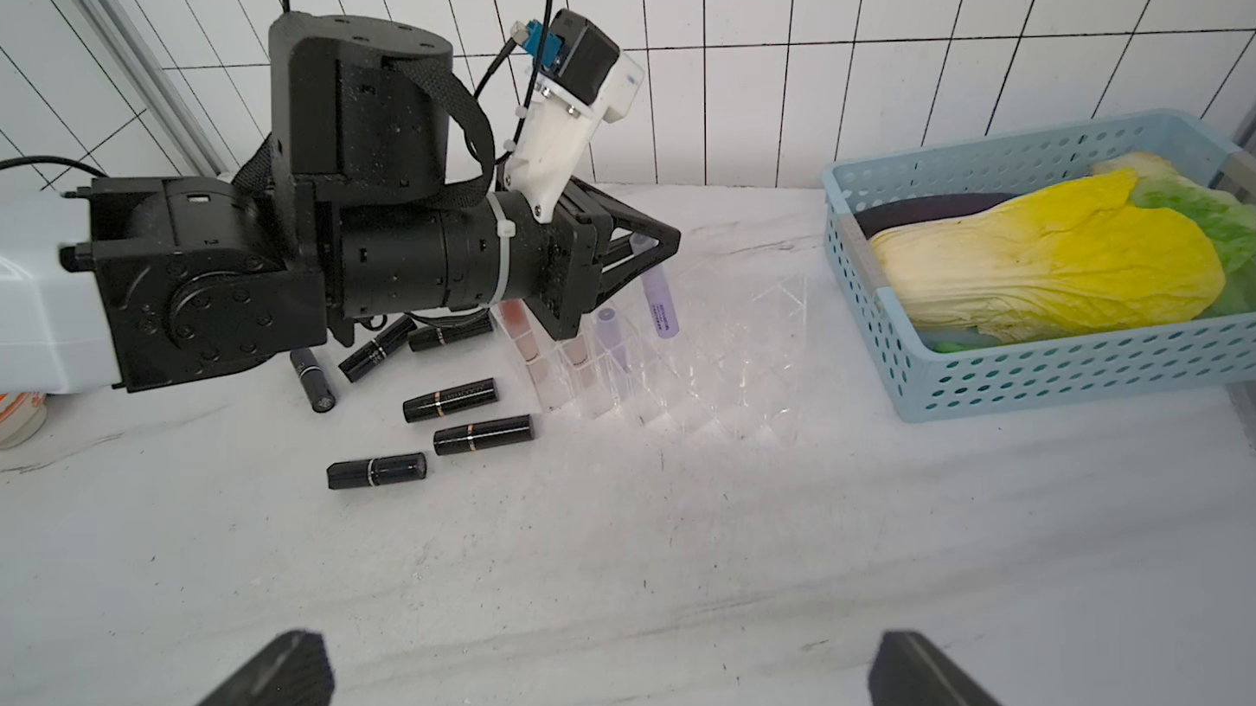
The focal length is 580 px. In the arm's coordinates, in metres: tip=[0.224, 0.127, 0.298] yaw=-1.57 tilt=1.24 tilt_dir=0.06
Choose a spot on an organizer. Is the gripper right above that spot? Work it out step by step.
Organizer: pixel (1069, 364)
Where the gripper would land: below the picture
Error right in the picture ≈ 0.278 m
Error up in the picture ≈ 0.226 m
Picture right, in the arm's axes = (cos(yaw), sin(yaw)) = (cos(-1.57), sin(-1.57)) = (0.001, -1.000)
Picture up, in the arm's axes = (-sin(yaw), cos(yaw)) = (1.000, 0.001)
Move = error right × picture right + error up × picture up = 0.278 × (0.001, -1.000) + 0.226 × (1.000, 0.001) = (0.226, -0.278) m
Goal = tip + move = (0.224, 0.127) + (0.226, -0.278) = (0.450, -0.151) m
Length of the move = √(0.226² + (-0.278)²) = 0.358 m
Lined up (within 0.02 m)? 0.358 ≥ 0.02, so no
